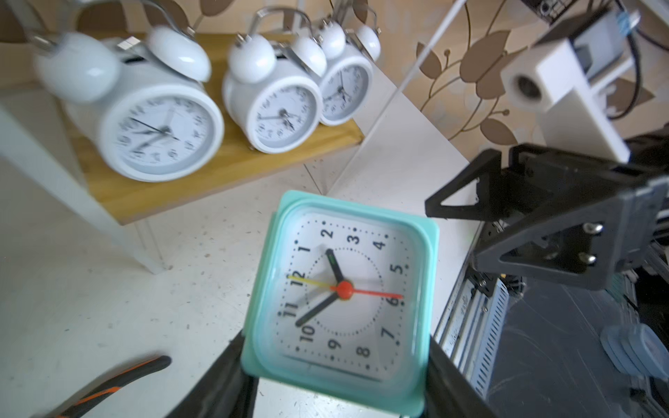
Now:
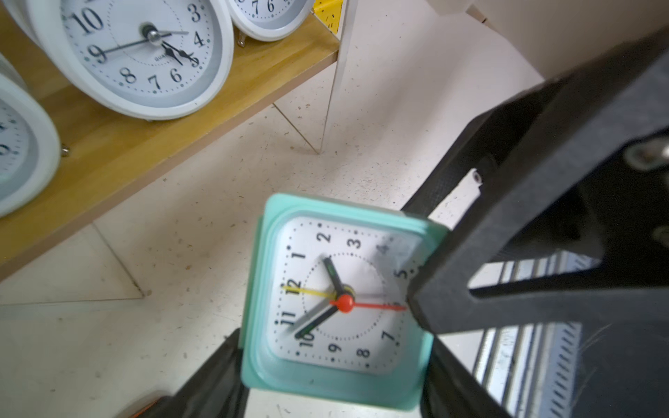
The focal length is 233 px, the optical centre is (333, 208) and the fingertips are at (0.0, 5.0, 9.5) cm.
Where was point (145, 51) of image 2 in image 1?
[276, 120]
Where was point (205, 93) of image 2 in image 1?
[291, 145]
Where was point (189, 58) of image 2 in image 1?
[291, 126]
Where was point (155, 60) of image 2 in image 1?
[276, 124]
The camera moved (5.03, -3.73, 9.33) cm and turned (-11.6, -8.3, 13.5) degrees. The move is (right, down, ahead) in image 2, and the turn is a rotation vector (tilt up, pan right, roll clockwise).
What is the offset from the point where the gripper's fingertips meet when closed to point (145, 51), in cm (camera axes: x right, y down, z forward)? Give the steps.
Same point in image 1: (276, 120)
Lens distortion: small
Corrected for the turn = (276, 120) rotated by (11.6, 8.3, -13.5) degrees = (281, 79)
Disparity in x = 281 − 145 = 136 px
Pixels from centre = 281 − 333 = -52 px
Depth = (focal length × move right − pixels from centre × move ahead) / disparity = (233 × 5.03 − (-52) × 9.33) / 136 = (1171.99 − (-485.16)) / 136 = 1657.15 / 136 = 12.2 cm
Right of the camera ≈ -9.8 cm
Down from the camera ≈ -7.7 cm
Offset = (right, down, depth) − fingertips = (-9.8, -7.7, 12.2) − (0.0, 5.0, 9.5) = (-9.8, -12.7, 2.7) cm
Between the fingers? no
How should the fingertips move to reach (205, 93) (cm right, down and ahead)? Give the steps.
Same point in image 1: (291, 145)
Lens distortion: small
Corrected for the turn = (291, 145) rotated by (11.6, 8.3, -13.5) degrees = (303, 102)
Disparity in x = 303 − 205 = 98 px
Pixels from centre = 303 − 333 = -30 px
Depth = (focal length × move right − pixels from centre × move ahead) / disparity = (233 × 5.03 − (-30) × 9.33) / 98 = (1171.99 − (-279.9)) / 98 = 1451.89 / 98 = 14.8 cm
Right of the camera ≈ -8.1 cm
Down from the camera ≈ -6.8 cm
Offset = (right, down, depth) − fingertips = (-8.1, -6.8, 14.8) − (0.0, 5.0, 9.5) = (-8.1, -11.8, 5.3) cm
Between the fingers? no
